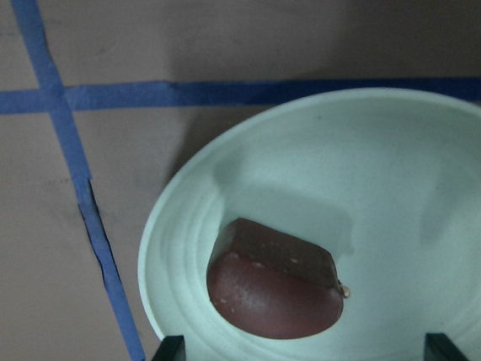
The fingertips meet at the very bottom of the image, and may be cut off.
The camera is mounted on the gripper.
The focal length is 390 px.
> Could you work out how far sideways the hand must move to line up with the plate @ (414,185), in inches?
right: 2.1 in
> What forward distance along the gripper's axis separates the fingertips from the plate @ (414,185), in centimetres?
2.2 cm
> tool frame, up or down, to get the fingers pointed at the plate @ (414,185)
up
